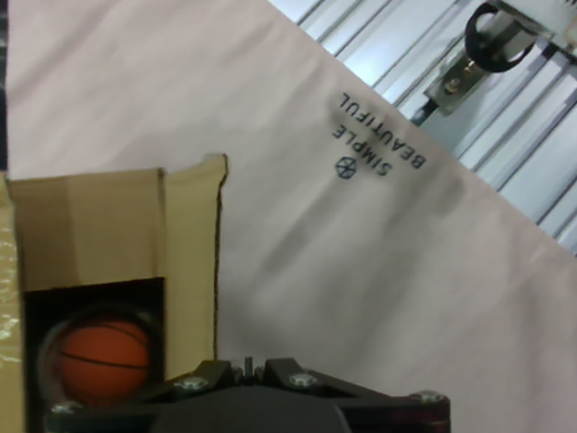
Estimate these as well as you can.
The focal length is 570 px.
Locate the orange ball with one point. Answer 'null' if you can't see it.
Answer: (103, 357)
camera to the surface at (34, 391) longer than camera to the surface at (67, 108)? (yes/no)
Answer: No
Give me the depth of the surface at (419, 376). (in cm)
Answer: 43.1cm
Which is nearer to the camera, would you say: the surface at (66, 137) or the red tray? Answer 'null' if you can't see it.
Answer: null
